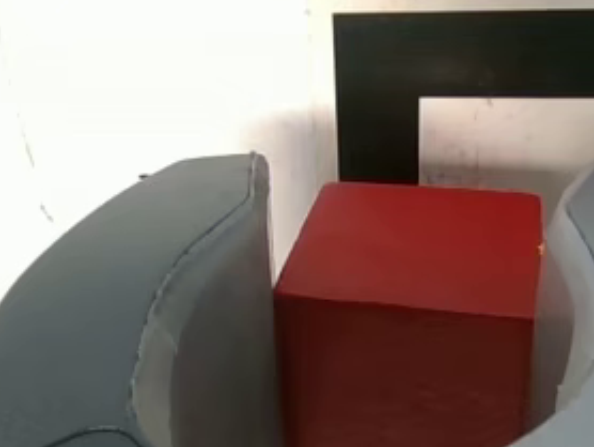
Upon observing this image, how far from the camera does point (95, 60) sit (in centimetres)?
19.2

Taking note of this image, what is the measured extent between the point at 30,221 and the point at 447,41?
0.116 metres

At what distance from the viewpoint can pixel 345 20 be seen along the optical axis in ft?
0.581

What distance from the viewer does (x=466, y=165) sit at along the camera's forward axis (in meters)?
0.187

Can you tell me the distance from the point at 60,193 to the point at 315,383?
10.9 centimetres

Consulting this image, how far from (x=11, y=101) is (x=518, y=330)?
138mm

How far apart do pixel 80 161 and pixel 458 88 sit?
0.305 ft

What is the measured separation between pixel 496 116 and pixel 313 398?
0.268 ft

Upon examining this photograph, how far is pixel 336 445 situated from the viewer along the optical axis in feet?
0.437

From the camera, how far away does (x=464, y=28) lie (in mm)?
173

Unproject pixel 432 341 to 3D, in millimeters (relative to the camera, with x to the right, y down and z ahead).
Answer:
(20, 17, 121)

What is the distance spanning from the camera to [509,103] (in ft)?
0.585

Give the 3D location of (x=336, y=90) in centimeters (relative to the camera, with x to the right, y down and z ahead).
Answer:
(0.9, -2.9, 18.5)

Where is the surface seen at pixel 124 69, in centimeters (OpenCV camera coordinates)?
(-4.0, -3.5, 19.2)

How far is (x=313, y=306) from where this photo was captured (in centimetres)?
12.3

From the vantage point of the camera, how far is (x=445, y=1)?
6.75 inches

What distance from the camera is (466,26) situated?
0.173 meters
